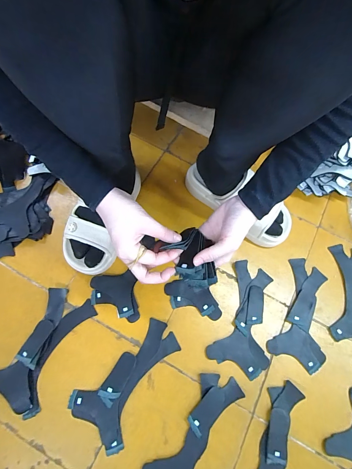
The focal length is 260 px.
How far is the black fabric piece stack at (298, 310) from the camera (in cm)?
51.2
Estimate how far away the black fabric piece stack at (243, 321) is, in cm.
50.4
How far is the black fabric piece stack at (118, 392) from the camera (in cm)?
44.6
